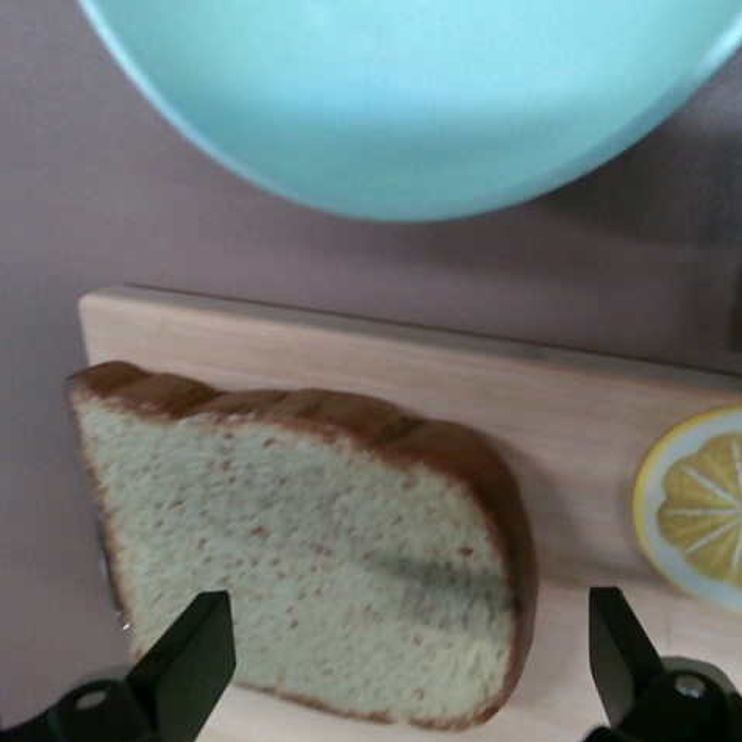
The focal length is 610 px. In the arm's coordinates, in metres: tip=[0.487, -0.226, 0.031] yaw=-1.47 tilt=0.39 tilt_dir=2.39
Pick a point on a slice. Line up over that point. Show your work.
Slice: pixel (360, 527)
Going straight down, the gripper lands at: (419, 582)
Offset right in the image ≈ -0.018 m
Offset up in the image ≈ 0.015 m
Image right, in the arm's axes = (cos(yaw), sin(yaw)) = (cos(-1.47), sin(-1.47)) = (0.101, -0.995)
Image up, in the arm's axes = (-sin(yaw), cos(yaw)) = (0.995, 0.101)
Move = offset right × image right + offset up × image up = -0.018 × (0.101, -0.995) + 0.015 × (0.995, 0.101) = (0.013, 0.019) m
Target = tip + move = (0.487, -0.226) + (0.013, 0.019) = (0.500, -0.207) m
Distance to move = √(0.013² + 0.019²) = 0.023 m
Lined up to begin with (within 0.02 m)? 0.023 ≥ 0.02, so no
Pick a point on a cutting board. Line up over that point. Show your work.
Cutting board: pixel (575, 420)
Going straight down, the gripper lands at: (419, 582)
Offset right in the image ≈ 0.038 m
Offset up in the image ≈ 0.047 m
Image right, in the arm's axes = (cos(yaw), sin(yaw)) = (cos(-1.47), sin(-1.47)) = (0.101, -0.995)
Image up, in the arm's axes = (-sin(yaw), cos(yaw)) = (0.995, 0.101)
Move = offset right × image right + offset up × image up = 0.038 × (0.101, -0.995) + 0.047 × (0.995, 0.101) = (0.051, -0.033) m
Target = tip + move = (0.487, -0.226) + (0.051, -0.033) = (0.538, -0.259) m
Distance to move = √(0.051² + (-0.033)²) = 0.061 m
Lined up to begin with (within 0.02 m)? 0.061 ≥ 0.02, so no
